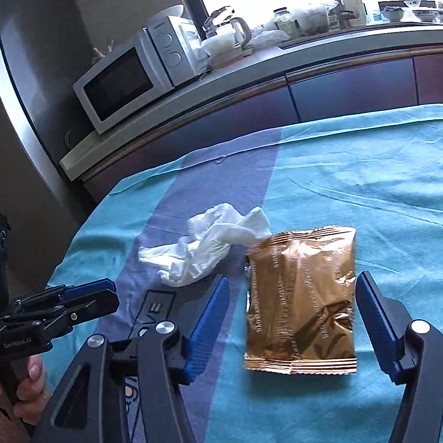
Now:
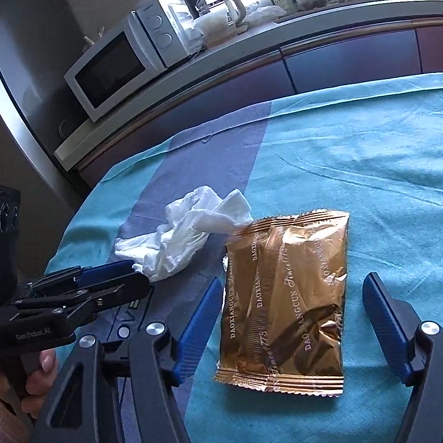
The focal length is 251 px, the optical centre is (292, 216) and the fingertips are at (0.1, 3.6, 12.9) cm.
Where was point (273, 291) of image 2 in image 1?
[295, 291]
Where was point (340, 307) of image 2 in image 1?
[351, 302]
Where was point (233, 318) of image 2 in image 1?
[258, 315]
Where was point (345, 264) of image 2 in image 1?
[353, 269]
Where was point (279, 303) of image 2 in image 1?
[300, 300]
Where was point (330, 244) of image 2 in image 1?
[341, 253]
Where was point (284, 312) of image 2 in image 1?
[305, 307]
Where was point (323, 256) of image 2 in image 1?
[336, 263]
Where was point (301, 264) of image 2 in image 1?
[318, 269]
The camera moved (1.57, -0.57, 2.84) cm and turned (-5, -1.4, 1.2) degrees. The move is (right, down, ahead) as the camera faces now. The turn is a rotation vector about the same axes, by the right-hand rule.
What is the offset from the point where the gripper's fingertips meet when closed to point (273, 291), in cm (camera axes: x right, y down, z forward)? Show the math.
Match in image 1: (295, 291)
Lens distortion: small
With the camera's turn undone = (295, 291) rotated by (5, 1.4, -1.2) degrees = (302, 268)
Disparity in x = 302 - 273 = 29 px
Pixels from centre = 302 - 292 = 10 px
Depth = (focal length * move right - pixels from centre * move ahead) / disparity = (251 * 1.57 - 10 * 2.84) / 29 = (394.07 - 28.4) / 29 = 365.67 / 29 = 12.6 cm
Right of the camera = (x - centre x) * depth / focal length = (273 - 292) * 12.6 / 251 = -1.0 cm
Down from the camera = (y - centre y) * depth / focal length = (291 - 216) * 12.6 / 251 = 3.8 cm
From the fingertips = (right, down, depth) - fingertips = (-1.0, 3.8, 12.6) - (0.1, 3.6, 12.9) = (-1.1, 0.2, -0.3) cm
Is that point where the fingertips would close? yes
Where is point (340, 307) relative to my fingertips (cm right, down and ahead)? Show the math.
Match in image 1: (351, 302)
Lens distortion: small
With the camera's turn undone = (351, 302) rotated by (5, 1.4, -1.2) degrees = (357, 277)
Disparity in y = 277 - 307 = -30 px
Pixels from centre = 277 - 216 = 61 px
Depth = (focal length * move down - pixels from centre * move ahead) / disparity = (251 * (-0.57) - 61 * 2.84) / (-30) = (-143.07 - 173.24) / (-30) = -316.31 / (-30) = 10.5 cm
Right of the camera ≈ 2.1 cm
Down from the camera ≈ 4.0 cm
From the fingertips = (right, down, depth) - fingertips = (2.1, 4.0, 10.5) - (0.1, 3.6, 12.9) = (2.0, 0.4, -2.4) cm
Is that point where the fingertips would close? yes
